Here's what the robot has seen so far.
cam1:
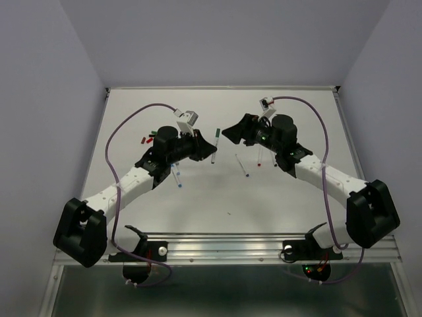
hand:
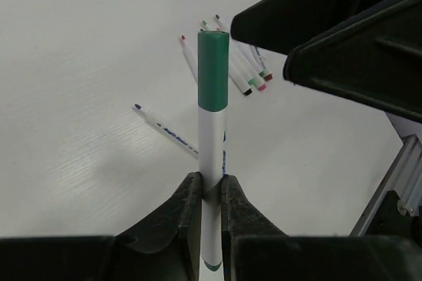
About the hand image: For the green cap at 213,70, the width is 1.2cm.
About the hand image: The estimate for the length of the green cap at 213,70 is 3.1cm.
